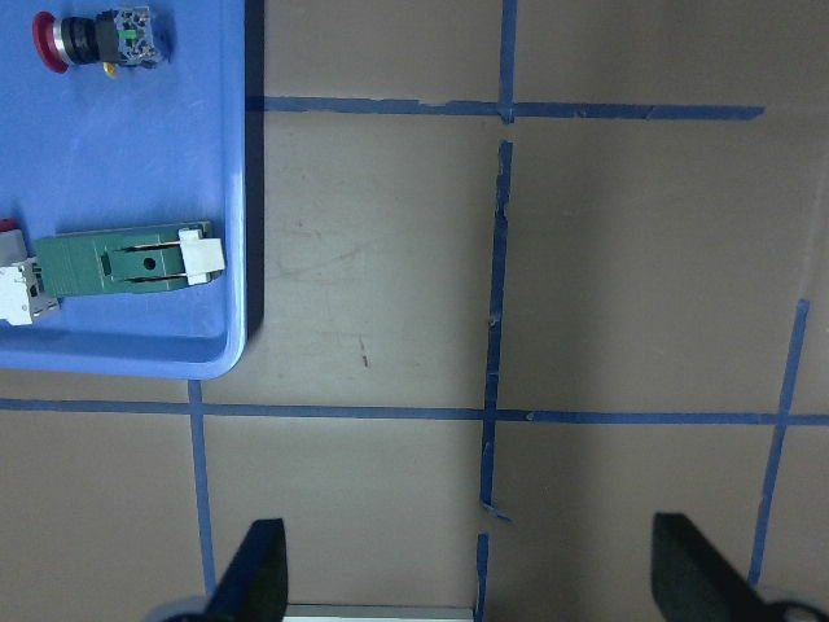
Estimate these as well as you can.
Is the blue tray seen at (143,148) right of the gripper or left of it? Left.
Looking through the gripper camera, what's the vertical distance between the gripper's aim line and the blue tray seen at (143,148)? Up: 145 mm.
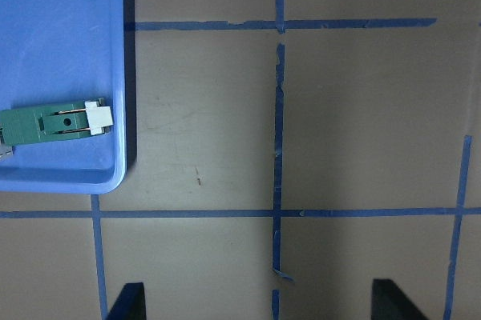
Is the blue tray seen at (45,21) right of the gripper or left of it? Left.
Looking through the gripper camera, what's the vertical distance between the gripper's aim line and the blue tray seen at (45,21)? Up: 186 mm.
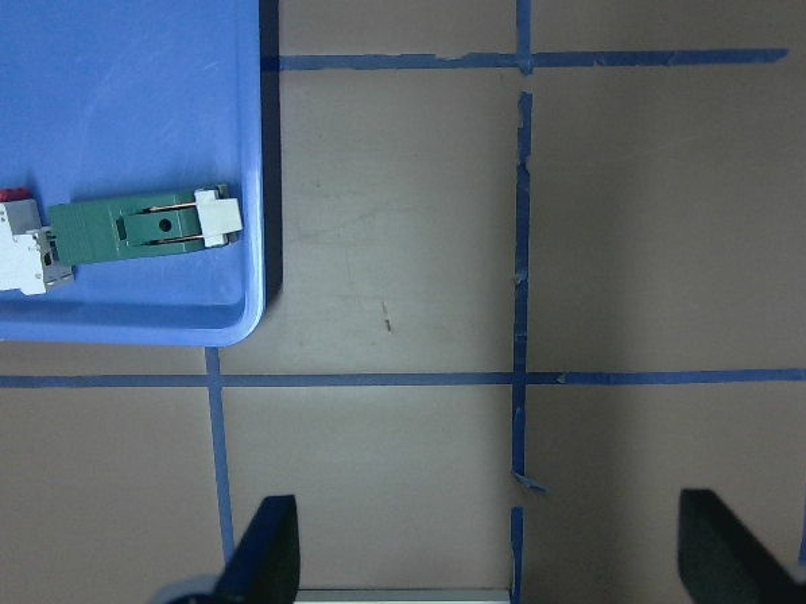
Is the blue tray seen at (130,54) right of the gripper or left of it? Left.
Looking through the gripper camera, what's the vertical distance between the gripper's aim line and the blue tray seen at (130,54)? Up: 186 mm.
